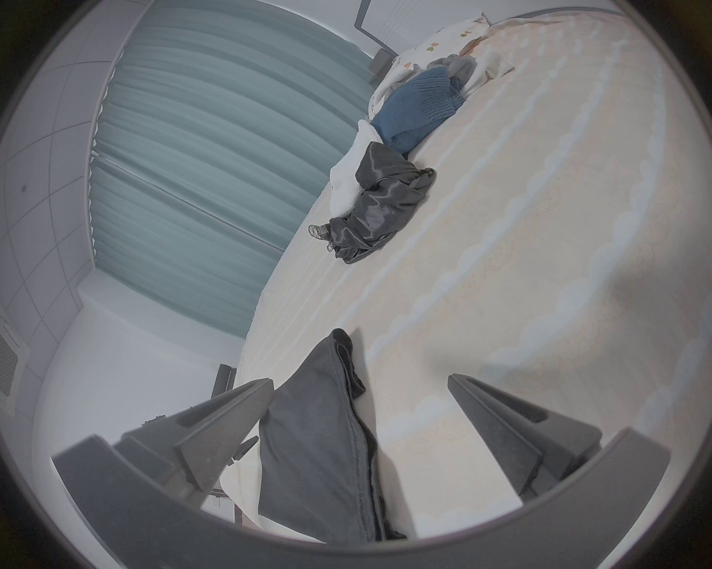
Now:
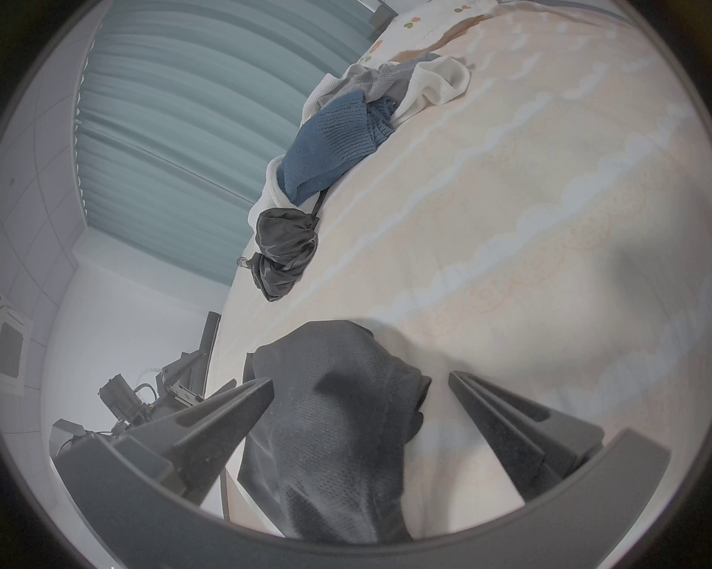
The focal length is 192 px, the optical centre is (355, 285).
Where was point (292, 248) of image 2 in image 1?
[412, 169]
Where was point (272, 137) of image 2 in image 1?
[290, 178]
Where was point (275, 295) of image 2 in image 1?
[388, 230]
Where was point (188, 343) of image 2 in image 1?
[198, 399]
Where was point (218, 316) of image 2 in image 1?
[230, 367]
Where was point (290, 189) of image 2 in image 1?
[386, 137]
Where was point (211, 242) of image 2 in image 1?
[225, 289]
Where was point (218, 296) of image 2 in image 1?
[232, 348]
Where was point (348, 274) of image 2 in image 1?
[511, 144]
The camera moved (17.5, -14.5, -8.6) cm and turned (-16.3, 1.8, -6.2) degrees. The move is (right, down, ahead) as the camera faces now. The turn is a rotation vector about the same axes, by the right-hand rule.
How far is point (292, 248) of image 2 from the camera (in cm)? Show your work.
In image 1: (412, 169)
Lens distortion: too large to triangulate
Estimated depth ≈ 26.0 cm
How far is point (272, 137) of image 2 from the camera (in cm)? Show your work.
In image 1: (290, 178)
Lens distortion: too large to triangulate
Estimated depth ≈ 111.5 cm
